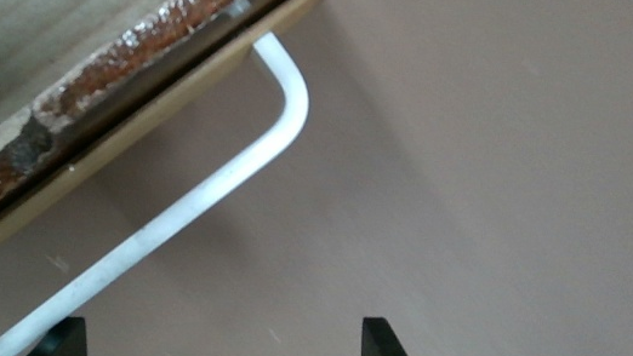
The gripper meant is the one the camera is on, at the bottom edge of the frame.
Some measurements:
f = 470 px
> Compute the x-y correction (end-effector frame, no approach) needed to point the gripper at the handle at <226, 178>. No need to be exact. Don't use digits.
right: zero centimetres / up: six centimetres
